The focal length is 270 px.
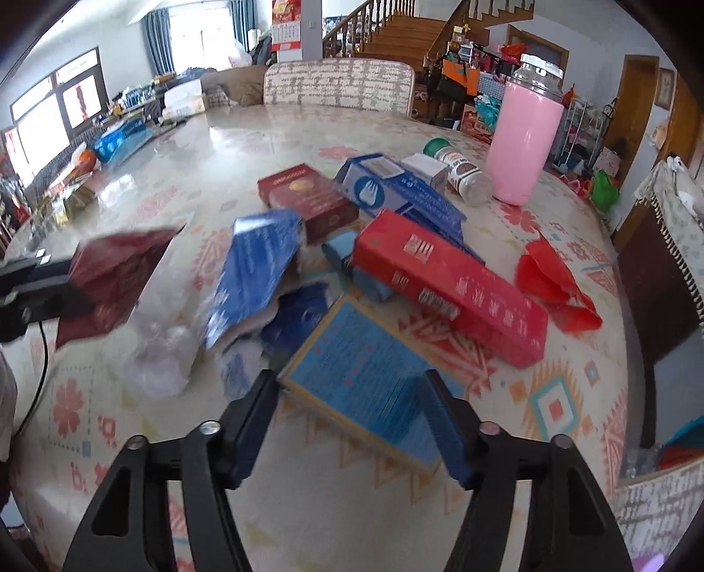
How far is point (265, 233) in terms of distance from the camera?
6.22 inches

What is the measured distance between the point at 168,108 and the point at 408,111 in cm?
71.8

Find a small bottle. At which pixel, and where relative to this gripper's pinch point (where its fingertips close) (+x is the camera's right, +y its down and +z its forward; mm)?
[462, 176], offset (117, -167, 108)

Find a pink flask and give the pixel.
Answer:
(523,141)

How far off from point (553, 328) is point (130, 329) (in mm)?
338

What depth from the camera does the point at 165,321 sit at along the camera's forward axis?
0.522 ft

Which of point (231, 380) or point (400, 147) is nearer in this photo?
point (231, 380)

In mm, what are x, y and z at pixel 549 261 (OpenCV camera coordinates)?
(170, -35, 178)

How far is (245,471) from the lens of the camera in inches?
2.61

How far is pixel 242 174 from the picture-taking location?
0.29m

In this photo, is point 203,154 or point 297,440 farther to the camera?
point 203,154

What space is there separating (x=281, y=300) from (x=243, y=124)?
508 millimetres

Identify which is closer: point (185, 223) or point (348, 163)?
point (348, 163)

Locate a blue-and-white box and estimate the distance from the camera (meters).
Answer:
(396, 189), 0.179 meters

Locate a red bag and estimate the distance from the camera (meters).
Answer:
[554, 282], 0.173 meters

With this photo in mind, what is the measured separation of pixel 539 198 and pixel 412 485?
380mm

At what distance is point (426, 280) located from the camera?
14.4cm

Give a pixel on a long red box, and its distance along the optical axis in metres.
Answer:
[449,282], 0.145 metres

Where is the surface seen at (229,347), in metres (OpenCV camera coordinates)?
(-0.061, 0.023, 0.131)

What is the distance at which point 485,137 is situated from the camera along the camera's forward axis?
1772mm

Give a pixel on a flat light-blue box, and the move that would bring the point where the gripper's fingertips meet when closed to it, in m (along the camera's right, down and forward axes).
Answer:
(361, 365), offset (0.005, -0.010, -0.014)

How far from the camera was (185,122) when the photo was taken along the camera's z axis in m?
0.56

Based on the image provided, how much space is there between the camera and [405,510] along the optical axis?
0.11 m
